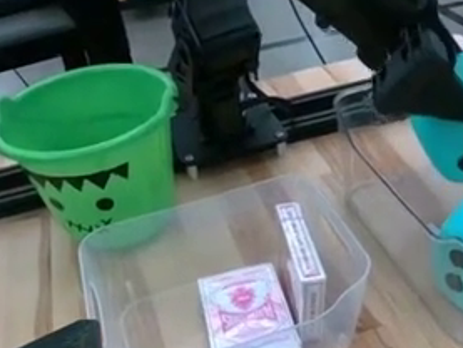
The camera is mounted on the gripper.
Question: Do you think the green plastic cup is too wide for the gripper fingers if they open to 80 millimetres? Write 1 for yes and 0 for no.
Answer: 1

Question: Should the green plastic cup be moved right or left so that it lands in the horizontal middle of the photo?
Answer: right

